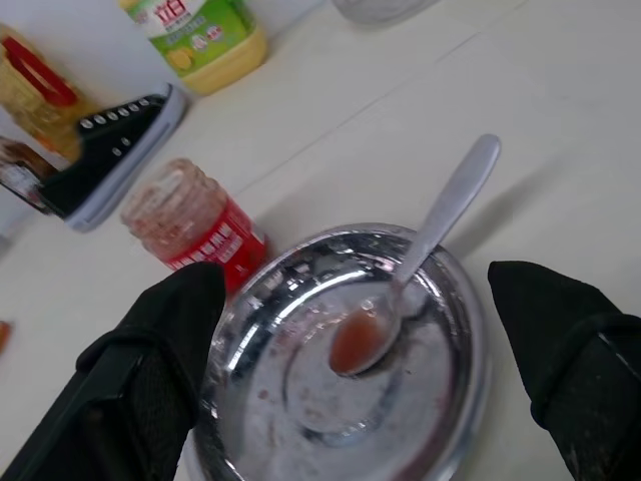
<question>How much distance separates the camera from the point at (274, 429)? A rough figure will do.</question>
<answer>Looks like 0.18 metres.</answer>
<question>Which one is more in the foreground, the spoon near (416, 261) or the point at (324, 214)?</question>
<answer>The spoon near (416, 261) sits closer.</answer>
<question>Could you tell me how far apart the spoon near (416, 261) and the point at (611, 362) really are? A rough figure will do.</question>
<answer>Looks like 0.11 metres.</answer>
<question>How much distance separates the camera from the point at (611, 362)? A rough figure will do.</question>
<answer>I'd estimate 0.06 metres.</answer>
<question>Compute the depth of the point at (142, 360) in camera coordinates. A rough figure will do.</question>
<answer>Looks like 0.06 metres.</answer>
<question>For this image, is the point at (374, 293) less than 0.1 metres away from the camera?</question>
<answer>no</answer>
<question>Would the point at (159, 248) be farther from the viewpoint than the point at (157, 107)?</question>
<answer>no</answer>
